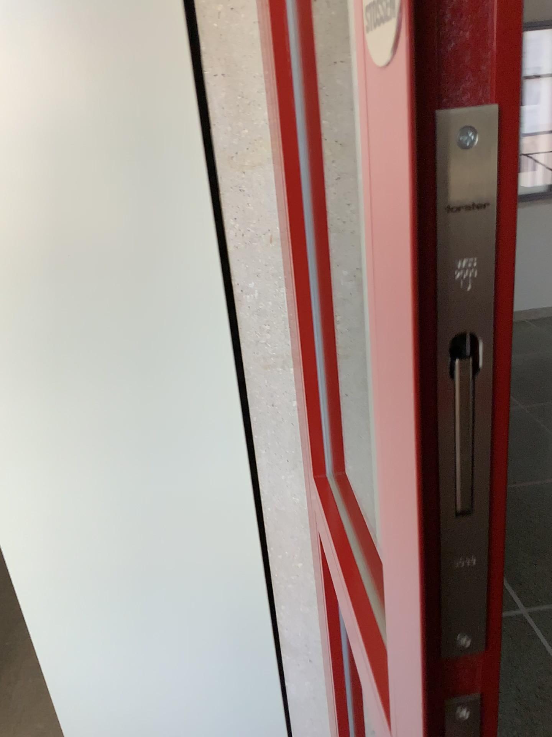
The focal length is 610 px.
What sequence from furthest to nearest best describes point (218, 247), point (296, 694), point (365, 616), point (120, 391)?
point (296, 694)
point (120, 391)
point (218, 247)
point (365, 616)

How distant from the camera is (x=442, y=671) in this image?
41 centimetres

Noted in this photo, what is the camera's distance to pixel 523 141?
8.05 ft

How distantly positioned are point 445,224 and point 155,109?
0.78 meters

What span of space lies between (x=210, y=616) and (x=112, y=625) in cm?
20

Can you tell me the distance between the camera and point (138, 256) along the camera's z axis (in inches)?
40.4

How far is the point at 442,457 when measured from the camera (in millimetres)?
333

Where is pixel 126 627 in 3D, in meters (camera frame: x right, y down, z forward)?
(-0.31, 0.56, 1.29)

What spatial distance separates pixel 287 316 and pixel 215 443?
37 cm

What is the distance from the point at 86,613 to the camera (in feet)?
4.17

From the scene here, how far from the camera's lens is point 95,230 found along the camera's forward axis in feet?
3.30

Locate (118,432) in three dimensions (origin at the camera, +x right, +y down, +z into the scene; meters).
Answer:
(-0.29, 0.13, 1.13)

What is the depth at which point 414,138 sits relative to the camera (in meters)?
0.28

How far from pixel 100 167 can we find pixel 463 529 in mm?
829

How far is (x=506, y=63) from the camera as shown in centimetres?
27

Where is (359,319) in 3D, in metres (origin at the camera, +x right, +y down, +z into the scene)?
(0.13, -0.06, 0.95)

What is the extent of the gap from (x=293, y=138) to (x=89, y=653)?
114 centimetres

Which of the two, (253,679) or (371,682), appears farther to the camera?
(253,679)

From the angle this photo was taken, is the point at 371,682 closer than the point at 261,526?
Yes

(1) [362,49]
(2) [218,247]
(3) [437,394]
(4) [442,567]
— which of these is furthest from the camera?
(2) [218,247]

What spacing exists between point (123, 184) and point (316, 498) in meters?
0.58

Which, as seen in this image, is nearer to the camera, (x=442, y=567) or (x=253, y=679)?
(x=442, y=567)

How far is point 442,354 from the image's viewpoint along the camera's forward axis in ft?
1.06
